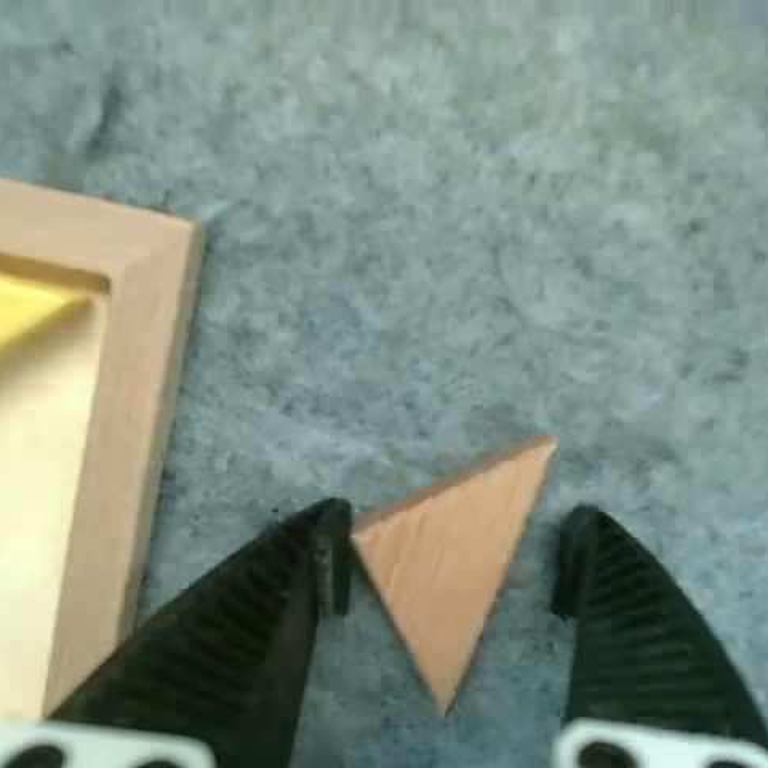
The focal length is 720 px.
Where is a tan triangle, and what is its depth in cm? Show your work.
Pixel: (436, 551)
Opposite edges: (360, 520), (502, 578)
Size in the image = √((502 − 360)² + (578 − 520)²) = 153 px
True size ≈ 2.2 cm
Depth = focal length × true size / size in the image = 720 × 2.2 / 153 = 10.4 cm
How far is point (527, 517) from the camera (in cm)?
11.1
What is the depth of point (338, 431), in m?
0.109
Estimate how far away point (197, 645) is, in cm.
8.8
